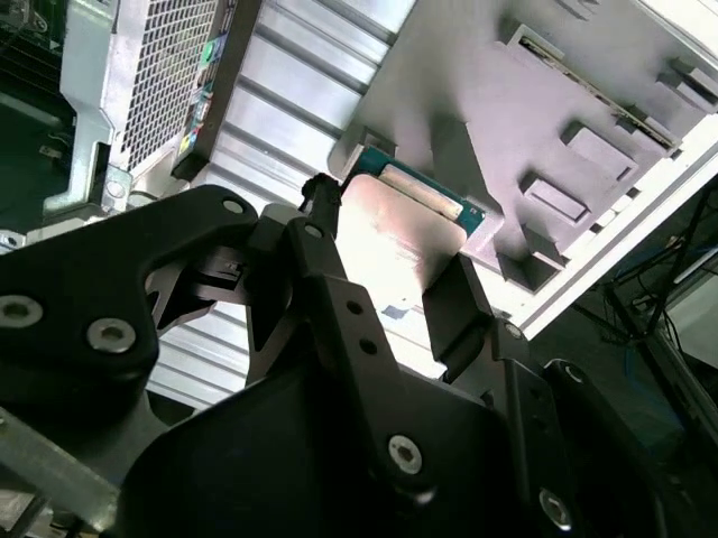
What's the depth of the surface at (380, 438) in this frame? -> 0.064 m
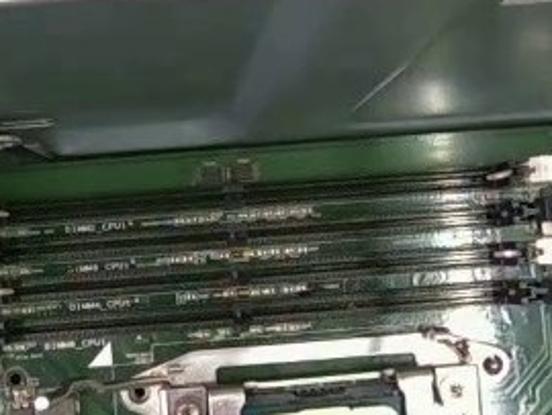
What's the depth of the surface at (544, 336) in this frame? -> 0.228 m
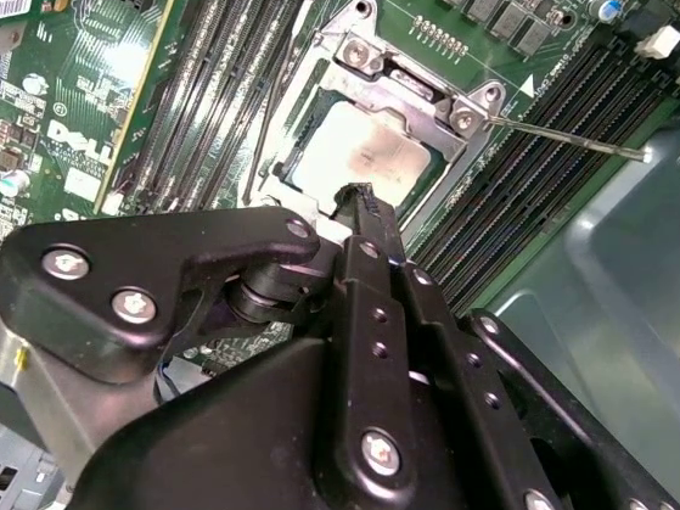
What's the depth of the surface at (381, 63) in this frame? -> 0.171 m
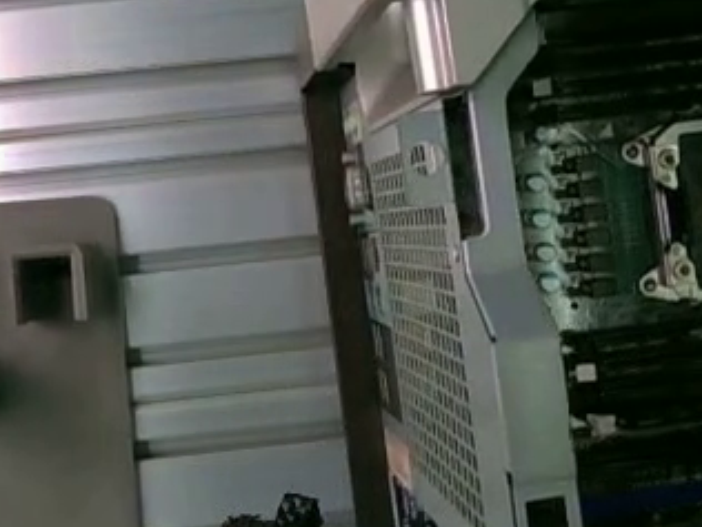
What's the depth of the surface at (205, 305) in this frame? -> 0.377 m
